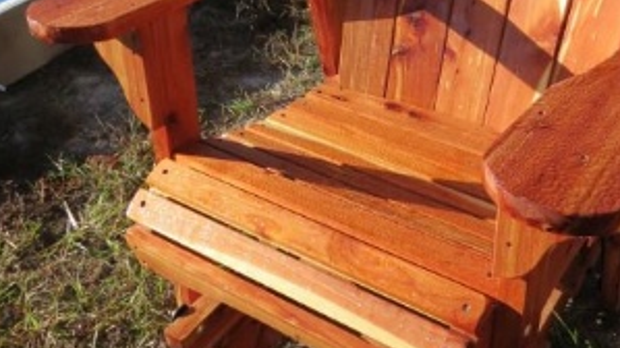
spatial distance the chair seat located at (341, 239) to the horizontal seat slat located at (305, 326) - 11.2 cm
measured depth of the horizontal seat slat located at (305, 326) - 124.7 cm
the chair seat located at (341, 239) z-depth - 126.6 cm
